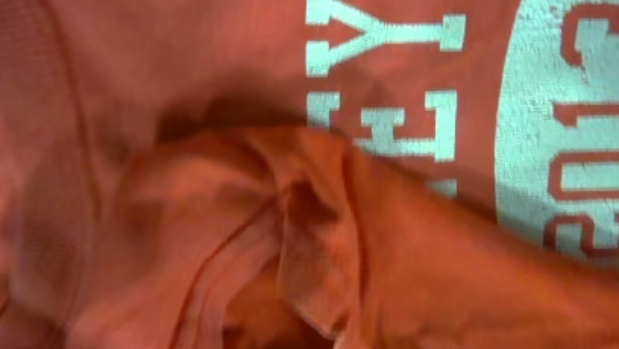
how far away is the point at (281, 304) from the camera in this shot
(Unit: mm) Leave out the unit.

155

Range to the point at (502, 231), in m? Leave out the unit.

0.140

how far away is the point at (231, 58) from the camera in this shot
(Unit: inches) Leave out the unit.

5.3

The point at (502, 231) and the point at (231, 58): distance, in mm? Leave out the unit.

91

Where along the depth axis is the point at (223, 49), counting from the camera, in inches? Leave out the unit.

5.3

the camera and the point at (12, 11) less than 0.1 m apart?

No.

